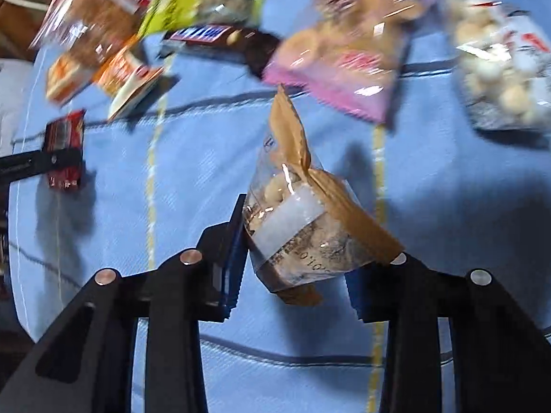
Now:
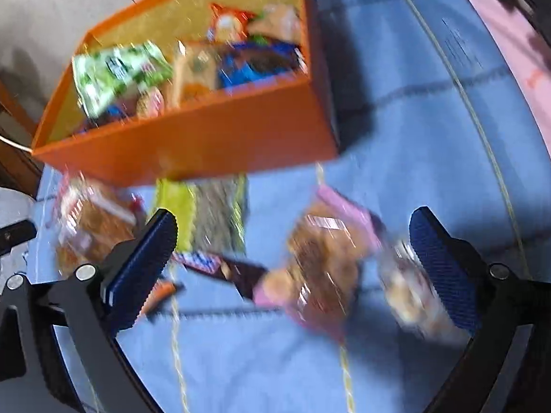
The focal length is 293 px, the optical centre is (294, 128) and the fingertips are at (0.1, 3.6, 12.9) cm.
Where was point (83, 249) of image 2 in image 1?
[71, 43]
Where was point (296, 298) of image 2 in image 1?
[323, 58]
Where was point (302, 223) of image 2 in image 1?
out of view
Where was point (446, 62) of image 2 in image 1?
out of view
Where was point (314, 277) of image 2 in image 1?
[350, 28]
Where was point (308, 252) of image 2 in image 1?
[344, 2]
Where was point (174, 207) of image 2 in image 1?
out of view
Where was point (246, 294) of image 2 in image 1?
[256, 71]
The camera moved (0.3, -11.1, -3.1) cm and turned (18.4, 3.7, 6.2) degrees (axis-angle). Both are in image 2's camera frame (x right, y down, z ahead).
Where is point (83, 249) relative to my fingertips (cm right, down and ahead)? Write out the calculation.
In image 1: (71, 43)
Lens distortion: too large to triangulate
Depth ≈ 22.0 cm
Right of the camera ≈ -21.4 cm
Down from the camera ≈ 12.3 cm
Offset = (right, down, depth) − fingertips = (-21.4, 12.3, 22.0) − (0.1, 3.6, 12.9) = (-21.5, 8.7, 9.1) cm
Would closing now pinch that exact spot? no
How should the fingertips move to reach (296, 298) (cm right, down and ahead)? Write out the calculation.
In image 1: (323, 58)
Lens distortion: too large to triangulate
Depth ≈ 18.6 cm
Right of the camera ≈ 0.1 cm
Down from the camera ≈ 12.3 cm
Offset = (right, down, depth) − fingertips = (0.1, 12.3, 18.6) − (0.1, 3.6, 12.9) = (0.0, 8.7, 5.7) cm
Would closing now pinch that exact spot? no
